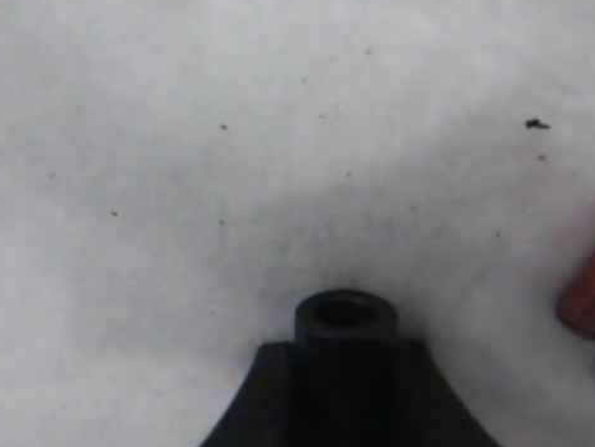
camera-to-pixel (301, 162) distance ... 105 millimetres
pixel (76, 288) depth from viewpoint ... 116 millimetres
line length pixel (248, 294) to pixel (309, 129) ... 33 millimetres
camera range to pixel (309, 129) ... 103 millimetres
pixel (419, 147) ↔ pixel (301, 162) distance ... 20 millimetres
front-most of pixel (63, 285), pixel (358, 0) ... pixel (358, 0)
camera depth of pixel (419, 147) ... 103 millimetres
distance camera to pixel (248, 294) ... 115 millimetres
